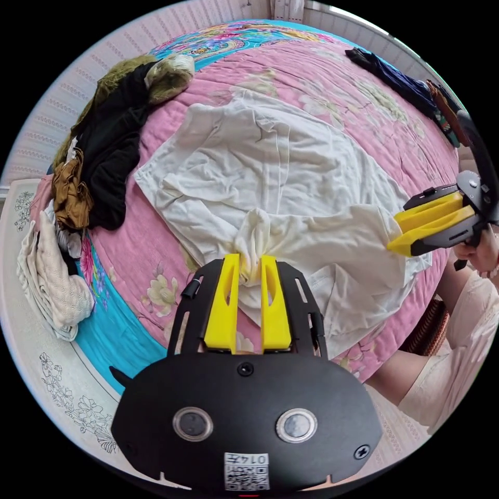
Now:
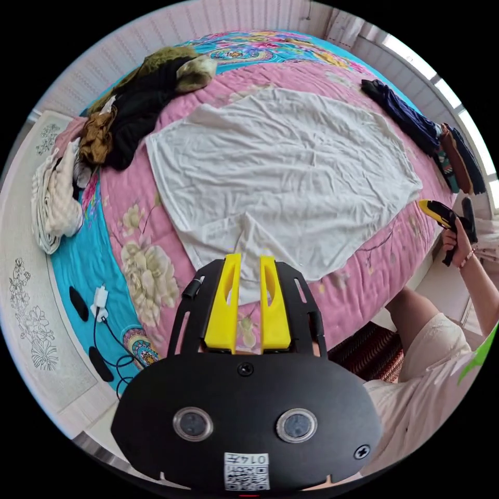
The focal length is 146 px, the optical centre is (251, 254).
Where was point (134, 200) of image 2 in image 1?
[154, 269]
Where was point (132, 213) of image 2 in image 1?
[160, 288]
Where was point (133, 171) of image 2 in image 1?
[133, 226]
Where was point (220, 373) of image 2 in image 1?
on the gripper
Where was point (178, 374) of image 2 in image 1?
on the gripper
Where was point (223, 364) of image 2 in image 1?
on the gripper
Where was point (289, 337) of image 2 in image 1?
on the gripper
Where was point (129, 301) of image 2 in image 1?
hidden
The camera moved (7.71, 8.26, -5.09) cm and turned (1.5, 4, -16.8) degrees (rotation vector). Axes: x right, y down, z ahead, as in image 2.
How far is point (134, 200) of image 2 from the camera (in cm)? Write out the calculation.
Same point in image 1: (154, 269)
Lens distortion: too large to triangulate
Depth by eye ≈ 20.5 cm
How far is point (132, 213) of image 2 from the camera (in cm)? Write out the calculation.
Same point in image 1: (160, 288)
Lens distortion: too large to triangulate
Depth by eye ≈ 20.6 cm
